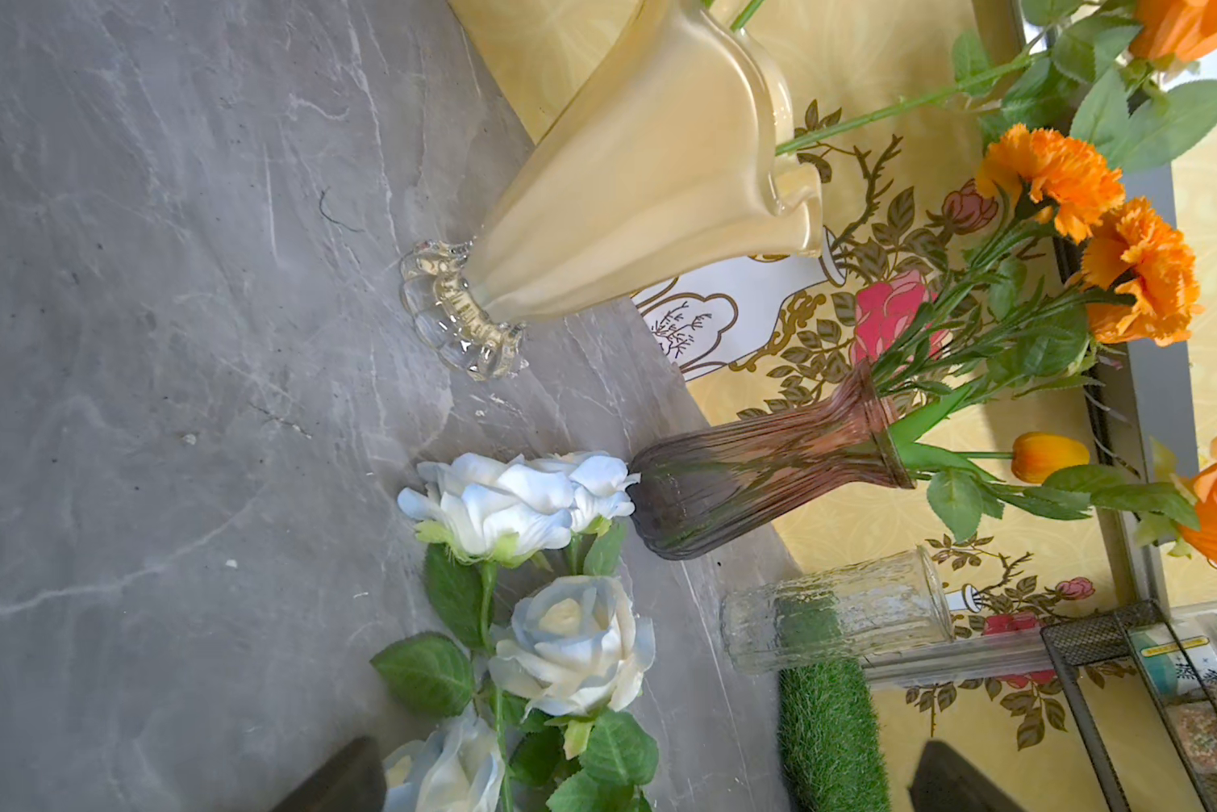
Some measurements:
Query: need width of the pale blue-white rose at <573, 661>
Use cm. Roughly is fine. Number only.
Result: 7
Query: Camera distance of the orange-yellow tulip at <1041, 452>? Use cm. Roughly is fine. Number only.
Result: 37
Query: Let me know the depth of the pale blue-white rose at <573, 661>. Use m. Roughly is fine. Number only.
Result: 0.25
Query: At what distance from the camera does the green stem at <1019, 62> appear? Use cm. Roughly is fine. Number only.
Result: 33
